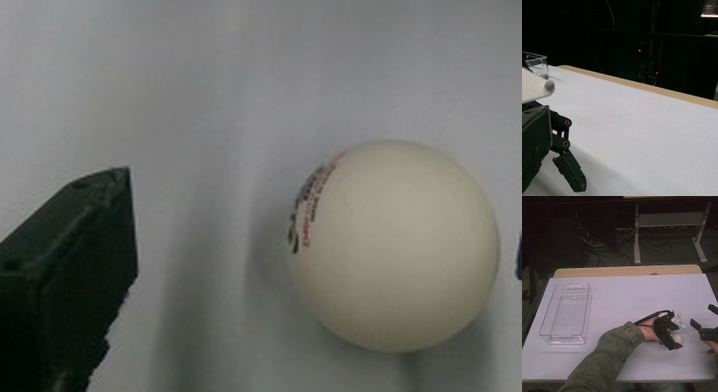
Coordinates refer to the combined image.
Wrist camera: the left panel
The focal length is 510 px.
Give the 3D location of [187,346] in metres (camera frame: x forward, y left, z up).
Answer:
(0.116, 0.016, -0.033)

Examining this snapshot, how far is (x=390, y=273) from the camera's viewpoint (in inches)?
3.26

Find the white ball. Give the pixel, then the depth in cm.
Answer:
(394, 245), 8.2 cm

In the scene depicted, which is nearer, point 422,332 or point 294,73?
point 422,332

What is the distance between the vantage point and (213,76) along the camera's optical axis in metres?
0.138

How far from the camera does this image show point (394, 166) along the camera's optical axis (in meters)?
0.085

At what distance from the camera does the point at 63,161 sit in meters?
0.132

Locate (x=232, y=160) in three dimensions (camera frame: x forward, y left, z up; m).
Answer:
(0.130, 0.007, 0.009)

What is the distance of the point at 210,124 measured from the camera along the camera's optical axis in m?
0.133

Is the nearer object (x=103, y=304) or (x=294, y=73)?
(x=103, y=304)

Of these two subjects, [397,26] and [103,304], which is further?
[397,26]

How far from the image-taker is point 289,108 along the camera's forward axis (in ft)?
0.438

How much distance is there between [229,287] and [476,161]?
69 mm

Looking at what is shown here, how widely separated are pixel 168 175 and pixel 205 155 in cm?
1.1

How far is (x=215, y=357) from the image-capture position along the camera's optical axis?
11.5 cm

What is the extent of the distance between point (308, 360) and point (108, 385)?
44 millimetres

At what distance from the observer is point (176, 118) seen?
0.441 feet

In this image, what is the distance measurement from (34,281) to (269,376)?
0.214 ft
